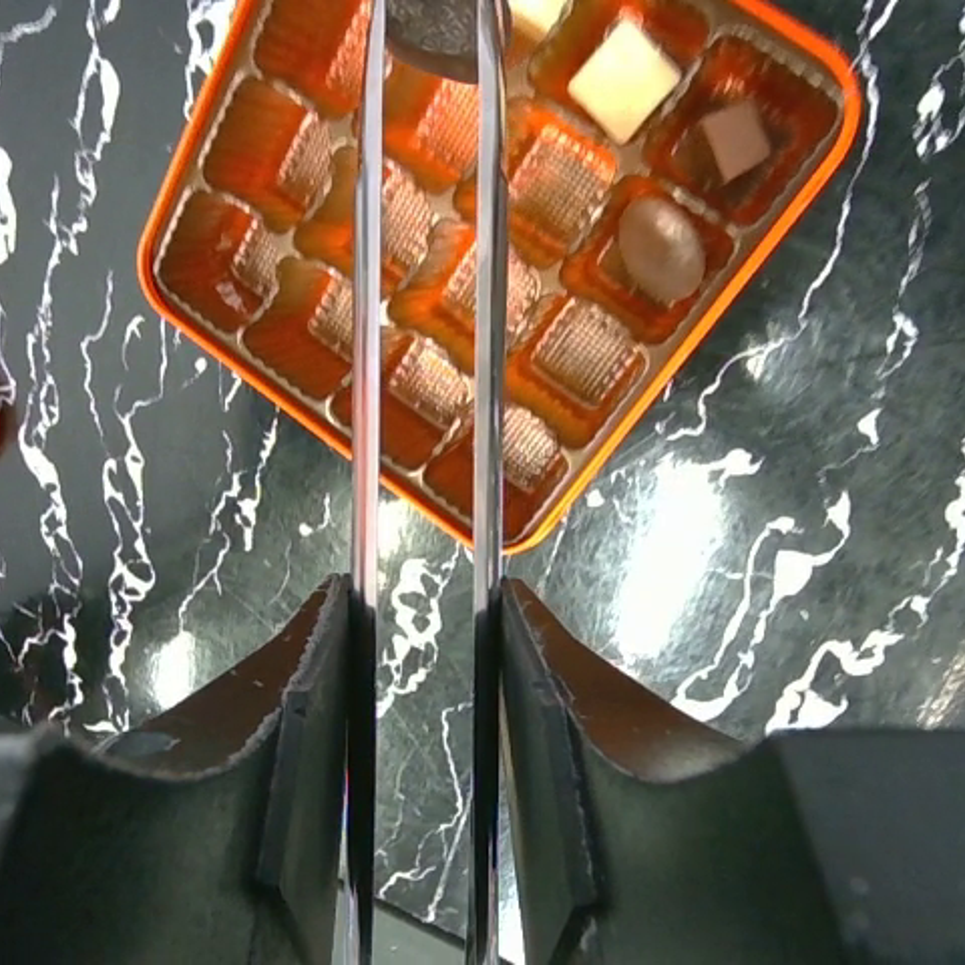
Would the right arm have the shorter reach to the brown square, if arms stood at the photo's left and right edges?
yes
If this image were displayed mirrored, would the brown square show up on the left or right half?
left
